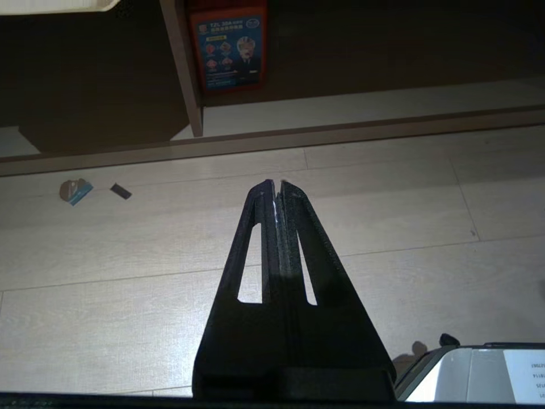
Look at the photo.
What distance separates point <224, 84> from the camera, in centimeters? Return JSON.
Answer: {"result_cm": 75.4}
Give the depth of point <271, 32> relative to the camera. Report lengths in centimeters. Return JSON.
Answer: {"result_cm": 83.9}
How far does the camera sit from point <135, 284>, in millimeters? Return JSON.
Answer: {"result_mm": 676}
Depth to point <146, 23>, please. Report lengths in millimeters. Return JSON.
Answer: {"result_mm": 826}
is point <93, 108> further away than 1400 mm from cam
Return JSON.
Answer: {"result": false}
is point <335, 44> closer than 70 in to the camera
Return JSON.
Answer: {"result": true}
